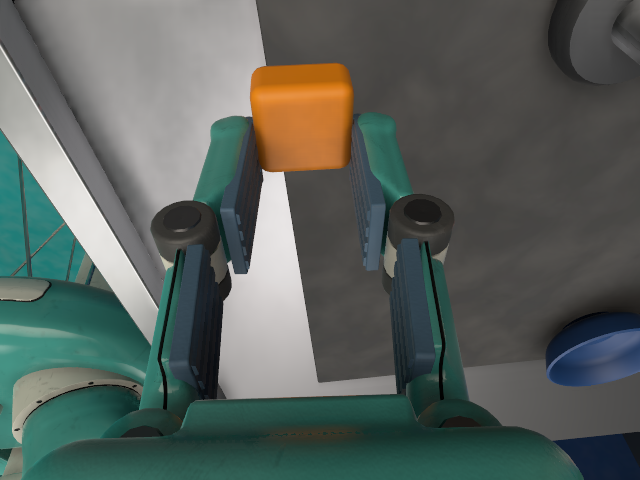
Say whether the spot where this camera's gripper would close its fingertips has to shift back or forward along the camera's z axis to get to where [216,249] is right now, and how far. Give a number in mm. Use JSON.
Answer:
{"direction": "back", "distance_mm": 29}

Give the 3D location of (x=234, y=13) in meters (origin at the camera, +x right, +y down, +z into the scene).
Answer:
(-0.040, -0.105, 0.206)

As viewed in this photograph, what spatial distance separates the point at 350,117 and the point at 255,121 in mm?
28

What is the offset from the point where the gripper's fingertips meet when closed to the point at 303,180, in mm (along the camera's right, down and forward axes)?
(-6, -17, 139)

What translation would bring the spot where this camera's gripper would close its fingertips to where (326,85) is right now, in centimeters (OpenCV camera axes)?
(0.6, -2.4, -1.0)

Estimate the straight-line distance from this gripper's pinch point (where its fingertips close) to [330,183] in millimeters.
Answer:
144

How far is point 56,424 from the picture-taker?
1.627 feet

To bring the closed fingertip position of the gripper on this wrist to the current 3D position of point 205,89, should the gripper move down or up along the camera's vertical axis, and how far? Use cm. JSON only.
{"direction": "up", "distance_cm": 5.9}

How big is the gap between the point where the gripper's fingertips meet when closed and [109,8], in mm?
140

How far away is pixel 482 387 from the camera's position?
21.25 inches

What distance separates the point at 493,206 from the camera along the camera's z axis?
30.4 centimetres

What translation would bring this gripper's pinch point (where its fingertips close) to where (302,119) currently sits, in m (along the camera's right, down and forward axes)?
(-0.001, -0.015, -0.006)

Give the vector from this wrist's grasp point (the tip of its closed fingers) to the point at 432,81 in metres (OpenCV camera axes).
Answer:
(0.063, -0.063, 0.098)

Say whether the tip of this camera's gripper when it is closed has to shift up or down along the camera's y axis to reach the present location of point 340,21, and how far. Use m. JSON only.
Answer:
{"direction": "up", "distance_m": 0.082}

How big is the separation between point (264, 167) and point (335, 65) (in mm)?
37

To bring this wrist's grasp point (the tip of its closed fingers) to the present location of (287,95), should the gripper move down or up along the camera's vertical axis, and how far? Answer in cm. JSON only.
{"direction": "up", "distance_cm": 2.1}

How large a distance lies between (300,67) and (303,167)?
0.030m

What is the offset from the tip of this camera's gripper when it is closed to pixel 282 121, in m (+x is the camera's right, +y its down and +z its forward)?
(-0.006, -0.015, -0.006)

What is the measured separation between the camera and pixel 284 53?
0.216 metres

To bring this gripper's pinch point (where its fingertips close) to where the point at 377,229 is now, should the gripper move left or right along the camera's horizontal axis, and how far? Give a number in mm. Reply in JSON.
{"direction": "right", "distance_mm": 19}
